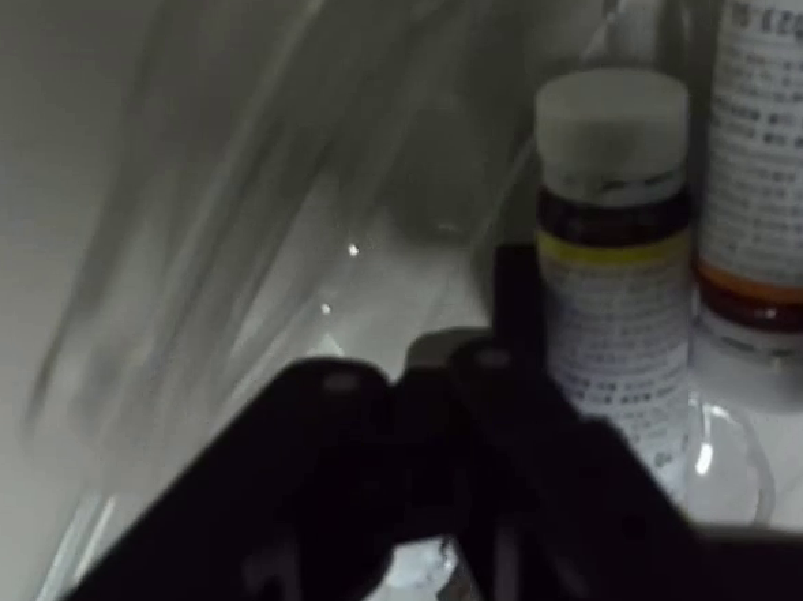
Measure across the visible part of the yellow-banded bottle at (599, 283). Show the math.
Real span ≈ 2.2 cm
Edges: (542, 284), (689, 282)
Apparent span = √((689 − 542)² + (284 − 282)²) = 147 px
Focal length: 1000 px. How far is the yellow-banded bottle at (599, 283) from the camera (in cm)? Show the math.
Depth = focal length × real span / apparent span = 1000 × 2.2 / 147 = 15.0 cm
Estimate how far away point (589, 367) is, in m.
0.15
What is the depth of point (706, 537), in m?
0.09
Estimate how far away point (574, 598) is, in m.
0.08
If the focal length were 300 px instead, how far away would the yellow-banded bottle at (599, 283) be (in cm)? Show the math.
Depth = focal length × real span / apparent span = 300 × 2.2 / 147 = 4.5 cm
